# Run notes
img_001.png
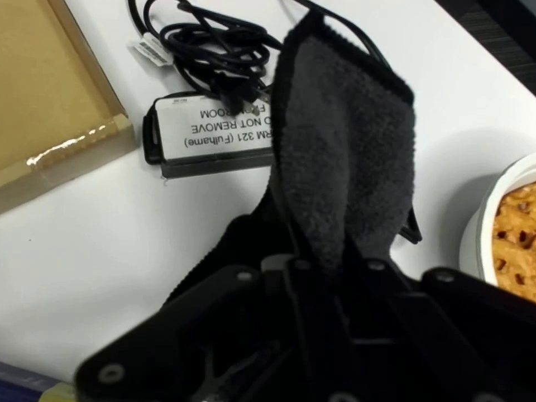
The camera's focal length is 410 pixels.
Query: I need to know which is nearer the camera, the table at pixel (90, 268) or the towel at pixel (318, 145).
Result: the towel
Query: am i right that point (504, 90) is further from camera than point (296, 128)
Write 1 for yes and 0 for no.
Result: 1
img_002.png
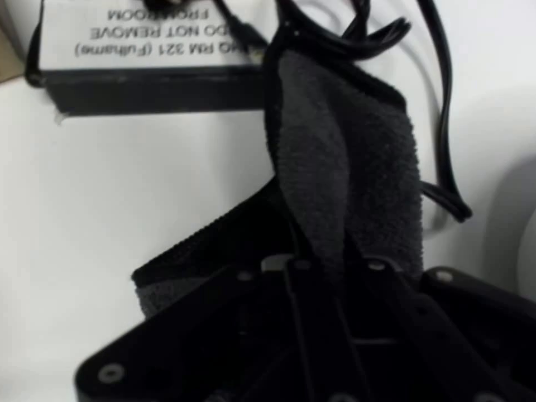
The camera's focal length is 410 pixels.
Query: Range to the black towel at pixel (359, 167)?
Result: approximately 14.3 cm
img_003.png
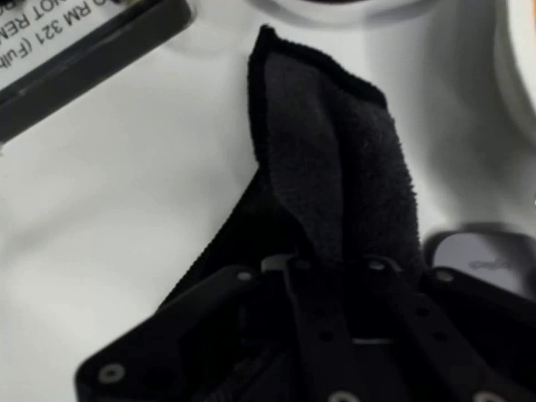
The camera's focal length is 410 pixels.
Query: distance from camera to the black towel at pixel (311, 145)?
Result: approximately 13.8 cm
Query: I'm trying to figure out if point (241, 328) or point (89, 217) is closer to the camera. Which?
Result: point (241, 328)
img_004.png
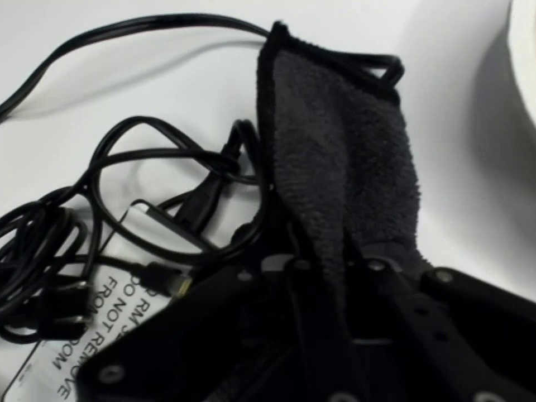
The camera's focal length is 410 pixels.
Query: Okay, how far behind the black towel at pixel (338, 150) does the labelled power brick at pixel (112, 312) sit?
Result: approximately 3.1 cm
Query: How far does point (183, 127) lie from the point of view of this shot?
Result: approximately 22.0 cm
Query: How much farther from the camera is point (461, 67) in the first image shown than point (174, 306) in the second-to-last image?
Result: 25.8 cm
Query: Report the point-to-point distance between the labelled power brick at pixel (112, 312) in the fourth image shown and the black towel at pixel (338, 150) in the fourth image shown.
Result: approximately 11.5 cm
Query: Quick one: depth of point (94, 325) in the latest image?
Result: approximately 17.0 cm
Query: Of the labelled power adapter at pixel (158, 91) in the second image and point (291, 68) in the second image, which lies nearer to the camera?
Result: point (291, 68) in the second image
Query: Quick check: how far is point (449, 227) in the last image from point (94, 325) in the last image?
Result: approximately 15.9 cm
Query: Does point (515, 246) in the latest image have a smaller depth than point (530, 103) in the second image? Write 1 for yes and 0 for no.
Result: 1
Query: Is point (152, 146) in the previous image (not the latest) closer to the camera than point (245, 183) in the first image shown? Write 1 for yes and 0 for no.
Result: 1
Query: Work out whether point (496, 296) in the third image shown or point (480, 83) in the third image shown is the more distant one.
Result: point (480, 83) in the third image shown
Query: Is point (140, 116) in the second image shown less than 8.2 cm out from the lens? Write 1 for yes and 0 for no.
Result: 0
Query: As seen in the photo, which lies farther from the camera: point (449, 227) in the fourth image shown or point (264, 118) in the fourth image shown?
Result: point (449, 227) in the fourth image shown
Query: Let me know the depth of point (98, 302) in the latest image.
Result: approximately 17.3 cm
